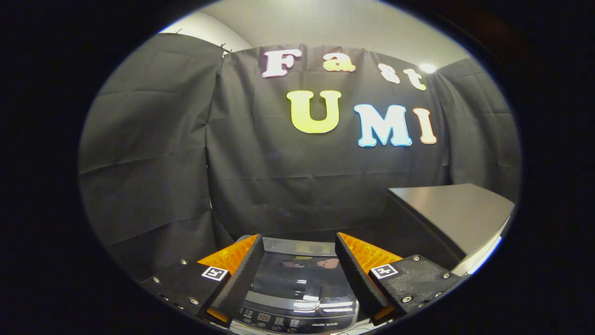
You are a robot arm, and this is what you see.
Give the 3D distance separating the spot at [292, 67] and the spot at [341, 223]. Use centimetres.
122.4 centimeters
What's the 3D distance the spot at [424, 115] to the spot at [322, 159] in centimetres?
84.9 centimeters
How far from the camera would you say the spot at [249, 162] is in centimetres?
81.8 centimeters
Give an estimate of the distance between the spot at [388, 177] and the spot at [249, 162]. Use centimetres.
83.2 centimeters
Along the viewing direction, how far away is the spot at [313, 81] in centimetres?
81.2 centimeters
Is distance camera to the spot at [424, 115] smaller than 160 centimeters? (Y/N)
Y
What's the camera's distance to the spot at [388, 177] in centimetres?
82.7 centimeters
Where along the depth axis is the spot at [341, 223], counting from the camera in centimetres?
89.3 centimeters
